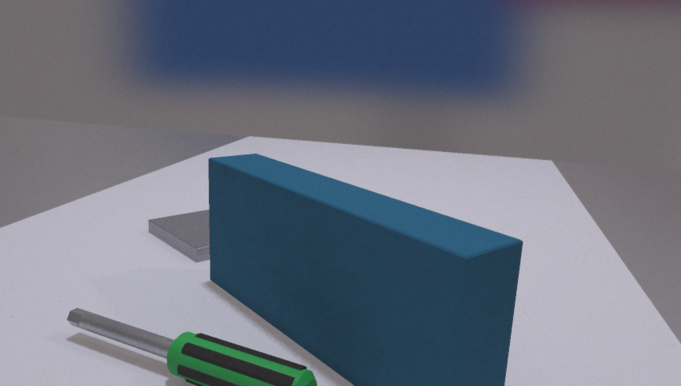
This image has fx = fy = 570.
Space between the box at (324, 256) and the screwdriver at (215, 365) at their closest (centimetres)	2.3
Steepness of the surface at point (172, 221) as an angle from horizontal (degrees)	0
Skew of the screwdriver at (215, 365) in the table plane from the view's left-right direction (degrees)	26
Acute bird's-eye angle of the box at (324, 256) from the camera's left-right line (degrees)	51
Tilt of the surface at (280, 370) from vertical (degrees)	84
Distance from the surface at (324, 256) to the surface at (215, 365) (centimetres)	7.1
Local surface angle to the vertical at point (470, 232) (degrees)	90
